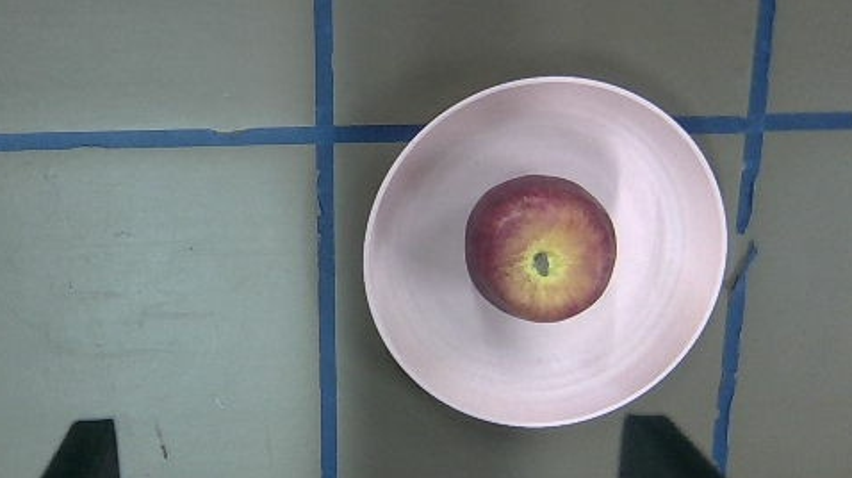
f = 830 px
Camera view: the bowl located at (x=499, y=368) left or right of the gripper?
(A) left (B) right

B

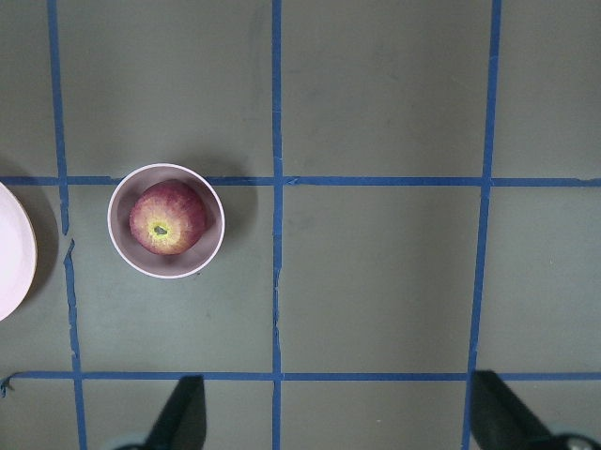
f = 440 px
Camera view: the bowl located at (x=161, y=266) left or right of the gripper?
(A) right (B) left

B

